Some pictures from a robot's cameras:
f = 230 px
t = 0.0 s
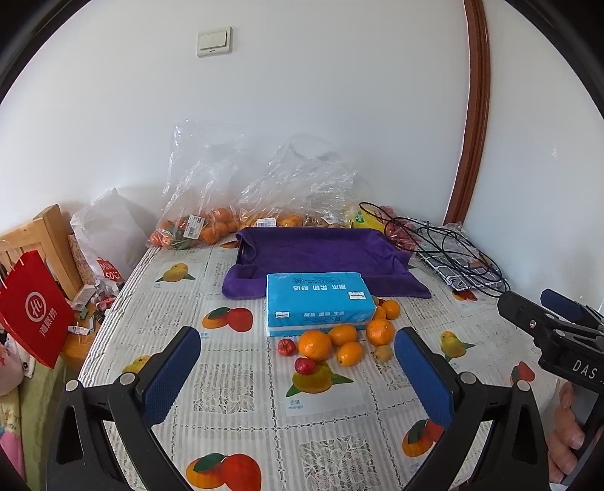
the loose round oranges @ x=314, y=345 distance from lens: 29.0 cm
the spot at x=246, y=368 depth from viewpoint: 29.1 cm
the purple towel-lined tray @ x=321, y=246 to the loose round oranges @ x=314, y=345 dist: 30.3 cm
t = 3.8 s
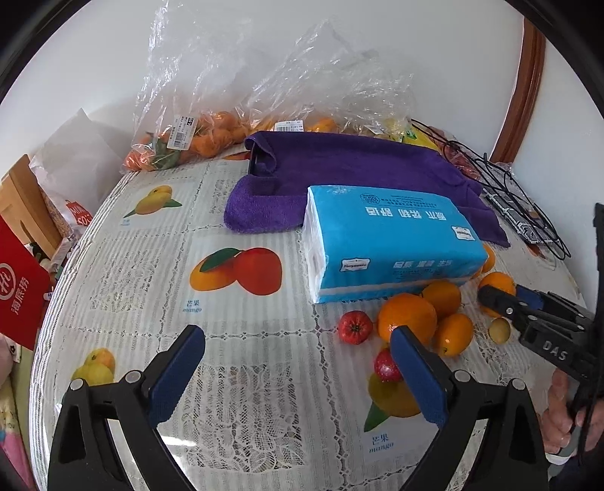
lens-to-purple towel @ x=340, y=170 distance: 32.6 cm
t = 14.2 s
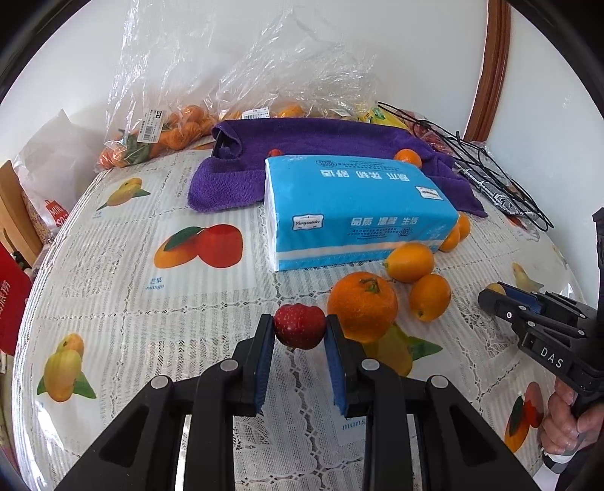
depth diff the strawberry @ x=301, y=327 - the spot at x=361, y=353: 2.1 cm
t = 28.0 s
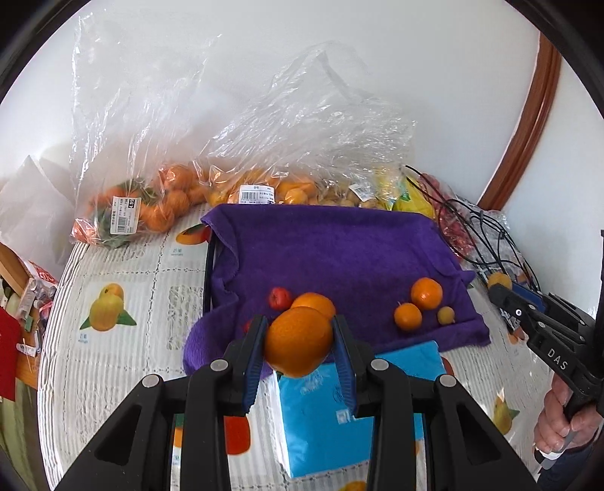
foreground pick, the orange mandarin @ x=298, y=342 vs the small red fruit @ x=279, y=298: The orange mandarin
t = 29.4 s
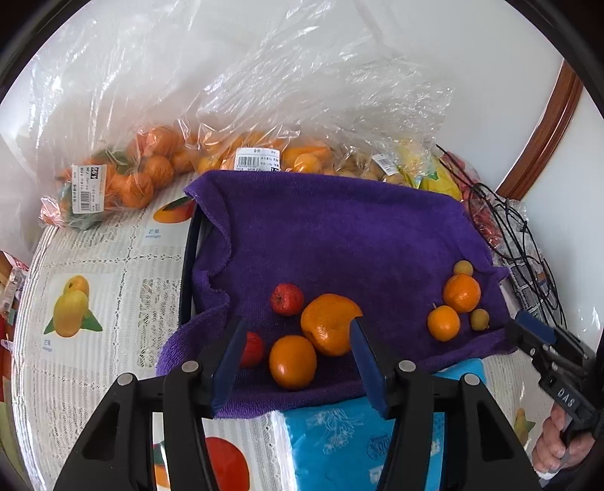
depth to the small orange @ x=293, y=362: 13.4 cm
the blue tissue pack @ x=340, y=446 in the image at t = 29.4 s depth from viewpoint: 8.6 cm
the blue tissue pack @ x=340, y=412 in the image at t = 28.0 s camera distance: 13.7 cm
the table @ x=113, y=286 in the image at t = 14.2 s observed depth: 15.5 cm
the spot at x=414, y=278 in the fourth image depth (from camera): 30.4 cm
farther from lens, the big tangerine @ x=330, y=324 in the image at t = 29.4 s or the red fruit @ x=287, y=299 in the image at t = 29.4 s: The red fruit
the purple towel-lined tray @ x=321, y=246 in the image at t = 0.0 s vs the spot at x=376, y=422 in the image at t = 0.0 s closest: The spot at x=376, y=422 in the image at t = 0.0 s
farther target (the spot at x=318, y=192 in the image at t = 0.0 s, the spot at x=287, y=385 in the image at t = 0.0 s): The spot at x=318, y=192 in the image at t = 0.0 s
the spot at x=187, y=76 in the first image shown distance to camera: 40.4 cm
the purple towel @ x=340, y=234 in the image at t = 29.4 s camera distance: 23.9 cm
